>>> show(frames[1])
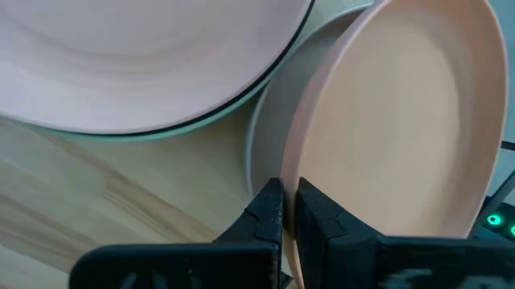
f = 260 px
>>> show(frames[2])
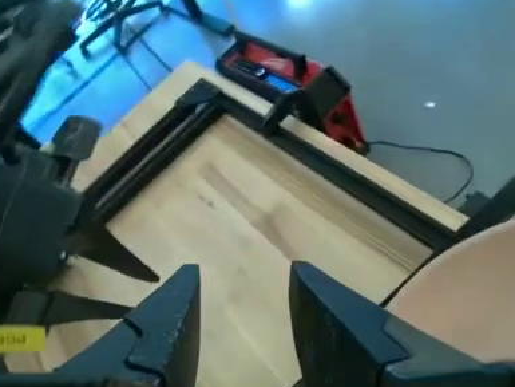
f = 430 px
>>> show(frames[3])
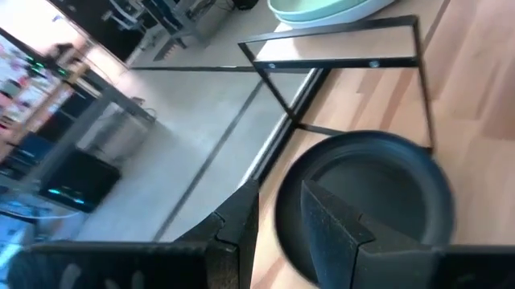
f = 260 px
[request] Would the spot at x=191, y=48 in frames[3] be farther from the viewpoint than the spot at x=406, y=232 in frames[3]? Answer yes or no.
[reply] yes
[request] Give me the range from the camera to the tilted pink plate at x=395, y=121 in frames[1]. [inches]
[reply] 5.6
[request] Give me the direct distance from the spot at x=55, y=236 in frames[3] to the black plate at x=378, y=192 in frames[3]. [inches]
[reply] 132.6
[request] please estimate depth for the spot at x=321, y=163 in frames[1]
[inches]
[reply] 4.8
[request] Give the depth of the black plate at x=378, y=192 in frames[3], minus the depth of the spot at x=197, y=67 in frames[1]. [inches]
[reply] 6.7
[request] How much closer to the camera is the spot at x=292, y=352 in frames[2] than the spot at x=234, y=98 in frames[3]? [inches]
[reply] 74.5
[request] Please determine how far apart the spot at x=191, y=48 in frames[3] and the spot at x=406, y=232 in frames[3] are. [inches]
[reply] 151.3
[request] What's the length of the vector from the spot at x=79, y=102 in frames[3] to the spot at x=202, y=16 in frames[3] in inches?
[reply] 71.6
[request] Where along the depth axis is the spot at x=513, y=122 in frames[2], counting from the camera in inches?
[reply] 57.0
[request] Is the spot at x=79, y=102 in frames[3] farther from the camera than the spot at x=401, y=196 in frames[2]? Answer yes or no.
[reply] yes
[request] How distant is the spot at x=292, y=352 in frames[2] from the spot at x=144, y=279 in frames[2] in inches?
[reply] 7.3
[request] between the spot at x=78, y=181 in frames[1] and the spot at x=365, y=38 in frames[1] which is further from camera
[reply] spot at x=78, y=181 in frames[1]
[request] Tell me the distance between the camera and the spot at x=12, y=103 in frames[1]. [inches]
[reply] 4.3
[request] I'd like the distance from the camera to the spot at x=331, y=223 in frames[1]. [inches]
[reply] 2.7
